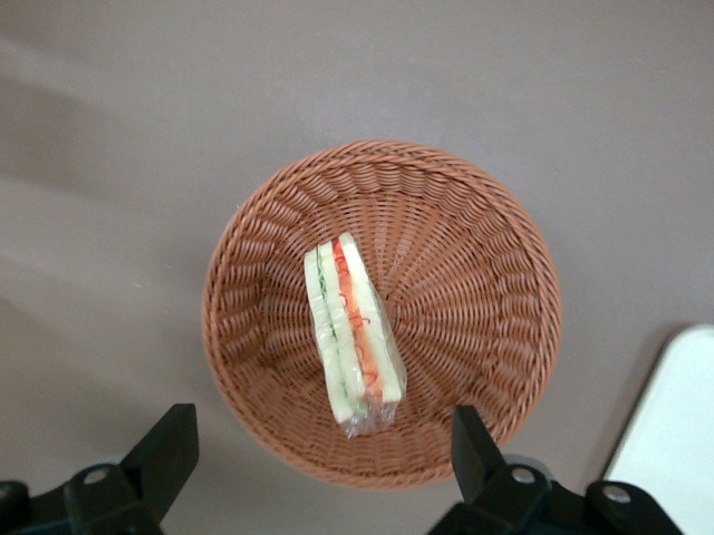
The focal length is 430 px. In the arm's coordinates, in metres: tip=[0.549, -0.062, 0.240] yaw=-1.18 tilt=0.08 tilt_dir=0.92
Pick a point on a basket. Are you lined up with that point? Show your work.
Basket: pixel (480, 279)
Where the gripper would land: (349, 325)
Gap right in the picture ≈ 0.112 m
Gap up in the picture ≈ 0.023 m
Picture right, in the arm's axes = (cos(yaw), sin(yaw)) = (cos(-1.18), sin(-1.18)) = (0.381, -0.925)
Picture up, in the arm's axes = (-sin(yaw), cos(yaw)) = (0.925, 0.381)
Move = gap right × picture right + gap up × picture up = 0.112 × (0.381, -0.925) + 0.023 × (0.925, 0.381) = (0.064, -0.095) m
New position = tip + move = (0.549, -0.062) + (0.064, -0.095) = (0.613, -0.157) m
Distance to move = √(0.064² + (-0.095)²) = 0.115 m
Lined up (within 0.02 m)? 0.115 ≥ 0.02, so no
